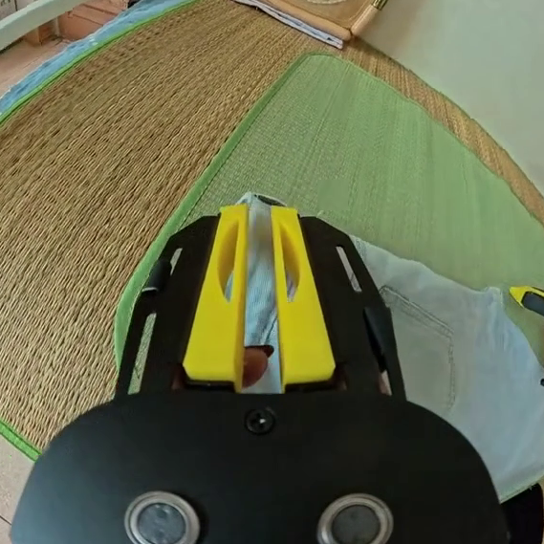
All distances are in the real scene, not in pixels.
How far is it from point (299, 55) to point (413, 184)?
42.2 cm

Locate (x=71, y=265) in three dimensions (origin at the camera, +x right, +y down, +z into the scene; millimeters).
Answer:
(-233, 2, 262)

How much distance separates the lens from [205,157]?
36.2 cm

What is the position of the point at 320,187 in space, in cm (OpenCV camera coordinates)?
(8.2, -13.6, 42.3)

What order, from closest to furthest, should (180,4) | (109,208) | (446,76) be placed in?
1. (109,208)
2. (180,4)
3. (446,76)

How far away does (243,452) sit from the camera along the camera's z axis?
5.0cm

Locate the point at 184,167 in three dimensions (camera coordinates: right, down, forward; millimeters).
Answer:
(-124, -143, 344)

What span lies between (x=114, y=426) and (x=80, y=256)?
293 mm

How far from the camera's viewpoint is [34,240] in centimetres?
25.0

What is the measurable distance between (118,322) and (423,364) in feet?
1.294

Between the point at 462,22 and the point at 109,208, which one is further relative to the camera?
the point at 462,22

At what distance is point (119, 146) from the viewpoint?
31.5 cm

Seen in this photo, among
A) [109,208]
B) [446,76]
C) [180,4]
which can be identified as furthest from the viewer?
[446,76]

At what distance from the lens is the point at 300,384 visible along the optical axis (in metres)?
0.069

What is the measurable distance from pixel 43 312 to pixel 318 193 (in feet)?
1.381

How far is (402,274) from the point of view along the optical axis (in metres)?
0.336

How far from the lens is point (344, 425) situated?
0.054m

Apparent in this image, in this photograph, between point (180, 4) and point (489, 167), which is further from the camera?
point (489, 167)

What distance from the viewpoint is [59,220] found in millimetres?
267

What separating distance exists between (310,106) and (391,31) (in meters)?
0.556

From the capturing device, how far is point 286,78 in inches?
18.83

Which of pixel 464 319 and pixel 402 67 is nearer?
pixel 464 319

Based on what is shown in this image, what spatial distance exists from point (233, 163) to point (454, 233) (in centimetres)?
48.0
